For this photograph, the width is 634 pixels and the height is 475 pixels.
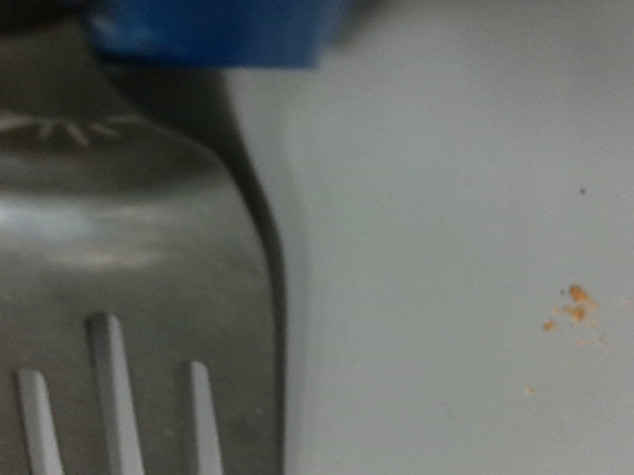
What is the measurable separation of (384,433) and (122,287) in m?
0.045

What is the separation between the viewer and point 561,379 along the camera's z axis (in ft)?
0.325

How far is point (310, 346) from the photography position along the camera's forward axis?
94mm

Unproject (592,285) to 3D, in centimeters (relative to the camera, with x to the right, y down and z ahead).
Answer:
(3.7, 0.6, 9.3)

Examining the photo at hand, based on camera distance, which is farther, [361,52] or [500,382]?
[500,382]

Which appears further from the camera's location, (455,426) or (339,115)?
(455,426)

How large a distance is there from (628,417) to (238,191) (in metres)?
0.069

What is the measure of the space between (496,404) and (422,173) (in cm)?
3.8

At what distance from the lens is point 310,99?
0.260 feet

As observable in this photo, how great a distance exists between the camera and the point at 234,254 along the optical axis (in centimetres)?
8.0

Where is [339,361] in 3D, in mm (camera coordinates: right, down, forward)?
(3, 17, 95)

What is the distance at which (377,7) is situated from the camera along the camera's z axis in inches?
2.97

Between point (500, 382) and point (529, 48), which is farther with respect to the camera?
point (500, 382)

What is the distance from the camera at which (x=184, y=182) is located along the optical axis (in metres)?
0.076

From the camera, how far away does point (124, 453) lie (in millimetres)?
90

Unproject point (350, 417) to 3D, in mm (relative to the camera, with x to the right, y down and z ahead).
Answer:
(5, 26, 100)

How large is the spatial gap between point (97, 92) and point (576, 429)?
0.082 meters

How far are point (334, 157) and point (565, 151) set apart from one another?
0.028 meters

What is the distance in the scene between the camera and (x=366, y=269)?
0.089 meters

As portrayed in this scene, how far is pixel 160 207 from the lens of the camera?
0.250ft
